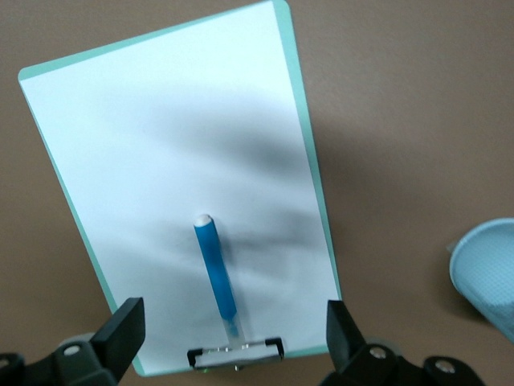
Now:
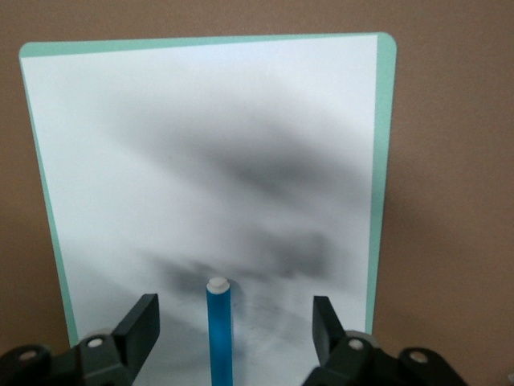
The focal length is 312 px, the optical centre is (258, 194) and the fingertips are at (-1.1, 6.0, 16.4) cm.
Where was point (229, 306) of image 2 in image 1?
[216, 239]
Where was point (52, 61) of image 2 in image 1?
[43, 78]
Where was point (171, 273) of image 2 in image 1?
[172, 233]
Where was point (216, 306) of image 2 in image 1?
[205, 241]
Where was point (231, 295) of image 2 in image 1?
[216, 228]
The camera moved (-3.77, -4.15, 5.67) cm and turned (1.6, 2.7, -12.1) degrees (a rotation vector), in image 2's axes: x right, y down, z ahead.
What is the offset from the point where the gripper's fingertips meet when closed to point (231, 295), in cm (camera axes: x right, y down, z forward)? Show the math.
Same point in image 1: (216, 228)
Lens distortion: small
Without the rotation = (216, 228) rotated by (-1.6, -2.7, 12.1) degrees = (194, 226)
Parallax in y = 226 - 295 = -69 px
Pixels from centre = 226 - 194 = 32 px
Depth = (focal length * move down - pixels from centre * move ahead) / parallax = (312 * (-4.15) - 32 * 5.67) / (-69) = (-1294.8 - 181.44) / (-69) = -1476.24 / (-69) = 21.4 cm
Right of the camera = (x - centre x) * depth / focal length = (231 - 258) * 21.4 / 312 = -1.9 cm
Down from the camera = (y - centre y) * depth / focal length = (295 - 194) * 21.4 / 312 = 6.9 cm
Offset = (right, down, depth) - fingertips = (-1.9, 6.9, 21.4) - (-1.1, 6.0, 16.4) = (-0.8, 0.9, 5.0) cm
Would closing now pinch that exact spot? no
